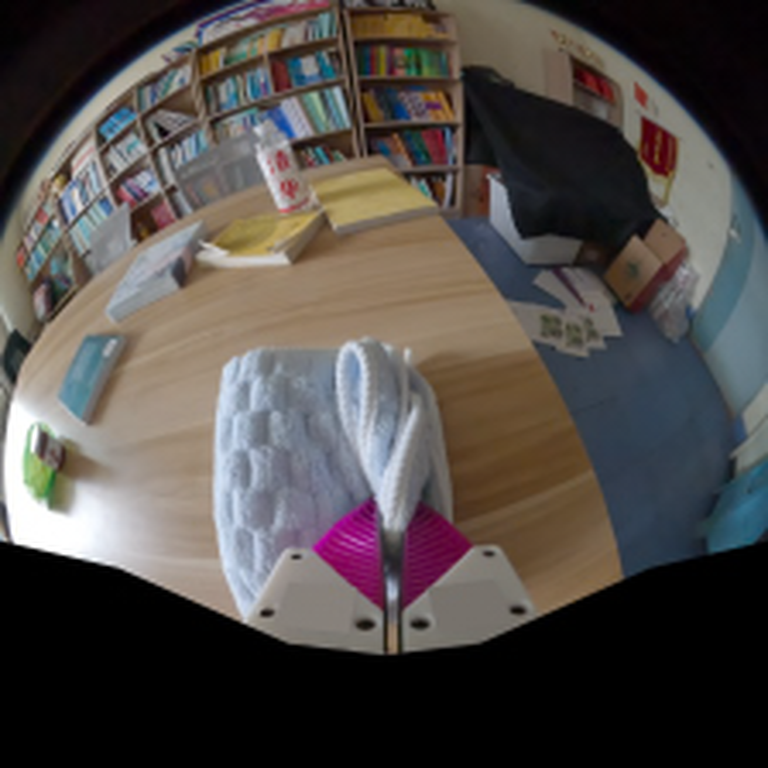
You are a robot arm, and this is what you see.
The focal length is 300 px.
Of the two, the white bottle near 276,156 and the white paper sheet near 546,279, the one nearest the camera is the white bottle.
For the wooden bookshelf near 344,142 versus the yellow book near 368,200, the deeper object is the wooden bookshelf.
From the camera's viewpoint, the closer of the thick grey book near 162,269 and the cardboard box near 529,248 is the thick grey book.
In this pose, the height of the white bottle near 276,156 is 7.0 inches.
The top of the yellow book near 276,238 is 1.3 inches above the table.
